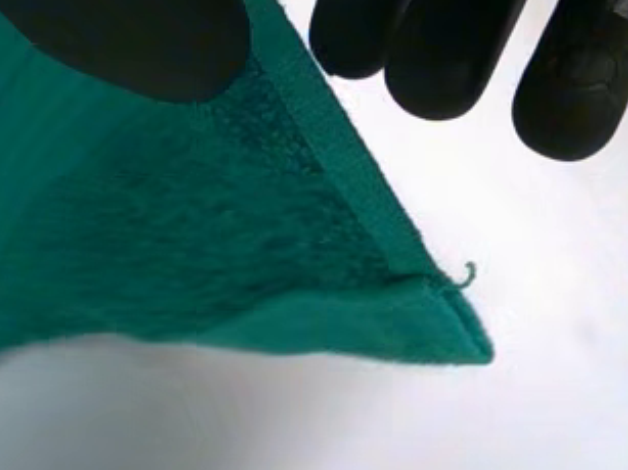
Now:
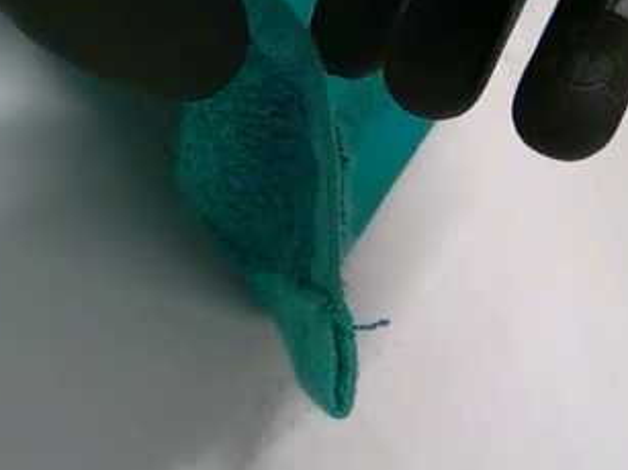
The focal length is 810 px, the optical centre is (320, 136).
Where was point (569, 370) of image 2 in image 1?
out of view
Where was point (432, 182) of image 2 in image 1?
out of view
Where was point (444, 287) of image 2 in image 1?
out of view
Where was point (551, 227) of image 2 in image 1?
out of view
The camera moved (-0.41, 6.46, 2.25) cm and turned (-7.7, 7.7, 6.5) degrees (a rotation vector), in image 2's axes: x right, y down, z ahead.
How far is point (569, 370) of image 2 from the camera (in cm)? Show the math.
Match in image 1: out of view, so can't triangulate
Estimated depth ≈ 28.3 cm
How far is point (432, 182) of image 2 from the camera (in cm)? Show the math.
Match in image 1: out of view, so can't triangulate
Estimated depth ≈ 29.6 cm
